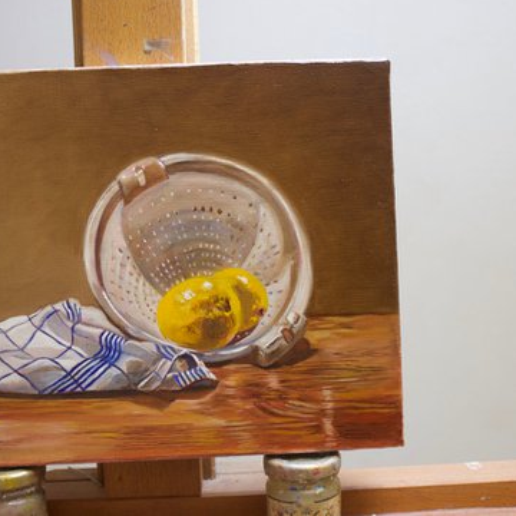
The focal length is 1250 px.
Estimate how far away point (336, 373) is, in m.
0.953
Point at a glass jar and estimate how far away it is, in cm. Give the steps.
Pixel: (303, 485)
Edge pixels: (267, 483), (340, 485)
Span in pixels = √((340 - 267)² + (485 - 483)²) = 73 px
True span ≈ 5.5 cm
Distance = focal length × true span / span in pixels = 1250 × 5.5 / 73 = 94.2 cm
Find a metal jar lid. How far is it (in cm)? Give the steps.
Pixel: (301, 466)
Edge pixels: (264, 467), (340, 465)
Span in pixels = √((340 - 264)² + (467 - 465)²) = 76 px
True span ≈ 5.7 cm
Distance = focal length × true span / span in pixels = 1250 × 5.7 / 76 = 93.8 cm
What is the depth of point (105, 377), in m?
0.950
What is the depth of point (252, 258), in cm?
95.1
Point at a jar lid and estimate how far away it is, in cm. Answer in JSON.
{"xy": [6, 479], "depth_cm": 94.1}
